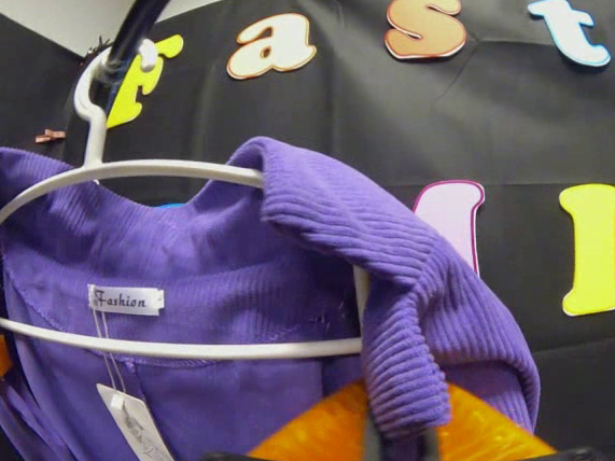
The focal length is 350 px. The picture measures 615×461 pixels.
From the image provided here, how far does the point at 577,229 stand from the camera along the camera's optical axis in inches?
19.55

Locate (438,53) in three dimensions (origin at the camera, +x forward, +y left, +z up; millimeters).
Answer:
(646, -273, 461)

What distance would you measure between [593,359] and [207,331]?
0.704 metres

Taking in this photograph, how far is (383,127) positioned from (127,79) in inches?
32.76

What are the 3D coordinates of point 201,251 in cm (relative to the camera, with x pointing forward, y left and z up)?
(17.4, 5.5, -1.2)

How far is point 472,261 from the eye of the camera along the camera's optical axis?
1.807 ft

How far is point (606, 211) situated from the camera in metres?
0.480

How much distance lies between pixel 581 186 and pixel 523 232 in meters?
0.168

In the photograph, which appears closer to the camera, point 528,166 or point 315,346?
point 315,346

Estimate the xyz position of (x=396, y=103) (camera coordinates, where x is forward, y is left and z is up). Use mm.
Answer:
(650, -173, 298)

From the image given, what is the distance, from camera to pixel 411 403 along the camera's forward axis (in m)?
0.088

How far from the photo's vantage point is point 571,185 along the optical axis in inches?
20.32

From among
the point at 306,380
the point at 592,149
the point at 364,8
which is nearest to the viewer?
the point at 306,380

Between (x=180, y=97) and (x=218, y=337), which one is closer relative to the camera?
(x=218, y=337)

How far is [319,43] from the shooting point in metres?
0.731

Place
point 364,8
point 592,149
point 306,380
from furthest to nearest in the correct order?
point 364,8, point 592,149, point 306,380

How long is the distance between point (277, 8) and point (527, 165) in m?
0.822

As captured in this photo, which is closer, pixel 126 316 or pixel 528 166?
pixel 126 316

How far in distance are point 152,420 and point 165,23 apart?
4.033 ft

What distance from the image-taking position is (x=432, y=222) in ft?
1.904

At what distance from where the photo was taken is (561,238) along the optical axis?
1.668 ft

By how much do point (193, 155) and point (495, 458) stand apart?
82.2cm

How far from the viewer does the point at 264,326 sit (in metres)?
0.149
